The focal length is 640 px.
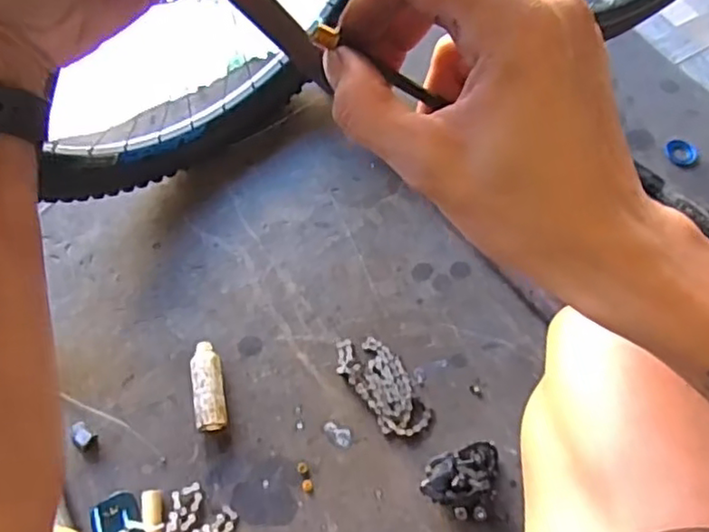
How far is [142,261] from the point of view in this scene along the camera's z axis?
0.957 m

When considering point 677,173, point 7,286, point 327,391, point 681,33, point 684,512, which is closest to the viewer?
point 7,286

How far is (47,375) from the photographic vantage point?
0.923 feet

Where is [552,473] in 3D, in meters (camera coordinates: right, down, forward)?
(0.165, 0.173, 0.538)

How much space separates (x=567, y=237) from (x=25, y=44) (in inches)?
8.93

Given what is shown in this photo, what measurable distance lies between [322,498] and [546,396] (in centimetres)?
37.7

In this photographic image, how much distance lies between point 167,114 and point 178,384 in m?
0.473

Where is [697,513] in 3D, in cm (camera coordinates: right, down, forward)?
(24.7, 17.8, 46.6)

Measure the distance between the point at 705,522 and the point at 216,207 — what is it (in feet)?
2.533

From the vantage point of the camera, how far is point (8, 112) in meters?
0.261

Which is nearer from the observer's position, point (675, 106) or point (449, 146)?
point (449, 146)

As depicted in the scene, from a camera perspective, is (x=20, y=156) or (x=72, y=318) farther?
(x=72, y=318)

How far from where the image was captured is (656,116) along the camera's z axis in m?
1.122

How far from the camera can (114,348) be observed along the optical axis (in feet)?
2.976

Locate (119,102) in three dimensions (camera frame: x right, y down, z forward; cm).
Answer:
(-42.6, -29.6, 115.8)

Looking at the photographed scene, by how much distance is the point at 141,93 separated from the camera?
1.163 metres

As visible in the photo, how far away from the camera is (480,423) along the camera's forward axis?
0.867 m

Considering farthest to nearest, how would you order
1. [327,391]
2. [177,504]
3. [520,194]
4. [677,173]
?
[677,173] → [327,391] → [177,504] → [520,194]

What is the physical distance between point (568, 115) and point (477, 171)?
3.4cm

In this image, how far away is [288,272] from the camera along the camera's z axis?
0.971 m

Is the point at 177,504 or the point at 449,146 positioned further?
the point at 177,504

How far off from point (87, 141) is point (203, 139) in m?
0.187

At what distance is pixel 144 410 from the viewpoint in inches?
33.89
